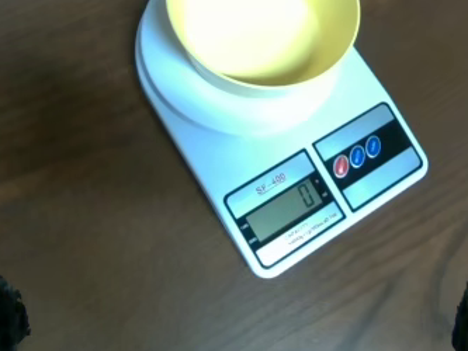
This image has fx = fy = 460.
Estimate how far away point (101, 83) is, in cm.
33.5
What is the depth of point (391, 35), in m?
0.378
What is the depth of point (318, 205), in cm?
31.0
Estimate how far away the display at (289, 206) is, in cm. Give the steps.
Actual span ≈ 5.0 cm
Edges: (253, 229), (315, 190)
Span in the image = sqrt((315 - 253)^2 + (229 - 190)^2) = 73 px
Distance from the camera = focal length * actual span / span in the image = 460 * 5.0 / 73 = 31.5 cm
